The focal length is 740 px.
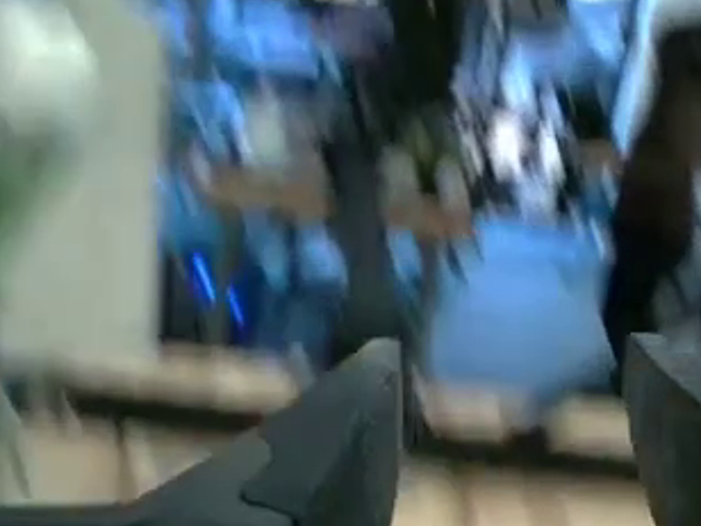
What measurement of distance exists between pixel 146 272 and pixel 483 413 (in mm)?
460

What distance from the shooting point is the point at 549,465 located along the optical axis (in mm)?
765

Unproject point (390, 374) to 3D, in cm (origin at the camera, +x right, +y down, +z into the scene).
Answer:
(0.5, 1.4, 9.1)

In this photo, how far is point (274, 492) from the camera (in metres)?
0.064

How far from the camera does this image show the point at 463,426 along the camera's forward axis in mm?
823

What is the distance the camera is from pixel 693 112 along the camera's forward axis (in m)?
2.084

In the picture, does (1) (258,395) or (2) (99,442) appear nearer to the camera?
(2) (99,442)

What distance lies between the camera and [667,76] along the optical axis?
2.101 m

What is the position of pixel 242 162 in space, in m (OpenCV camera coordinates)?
(-0.323, -0.309, 2.327)

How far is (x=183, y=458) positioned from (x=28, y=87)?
504 mm

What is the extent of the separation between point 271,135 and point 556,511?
187.0 cm

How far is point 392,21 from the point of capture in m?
0.521

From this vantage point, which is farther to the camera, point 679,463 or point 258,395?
point 258,395

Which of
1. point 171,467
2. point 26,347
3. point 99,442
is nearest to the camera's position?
point 99,442

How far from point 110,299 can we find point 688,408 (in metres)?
0.516

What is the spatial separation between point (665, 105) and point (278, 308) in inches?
68.51

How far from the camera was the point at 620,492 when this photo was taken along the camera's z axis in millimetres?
747

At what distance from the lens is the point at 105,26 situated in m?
0.490

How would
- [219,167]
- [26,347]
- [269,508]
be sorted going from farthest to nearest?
1. [219,167]
2. [26,347]
3. [269,508]

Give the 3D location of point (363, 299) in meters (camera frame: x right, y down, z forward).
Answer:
(0.014, 0.035, 0.732)

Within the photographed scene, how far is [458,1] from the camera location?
1.568 ft

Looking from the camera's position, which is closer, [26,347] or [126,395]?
[26,347]

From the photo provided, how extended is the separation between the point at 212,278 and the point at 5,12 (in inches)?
92.51
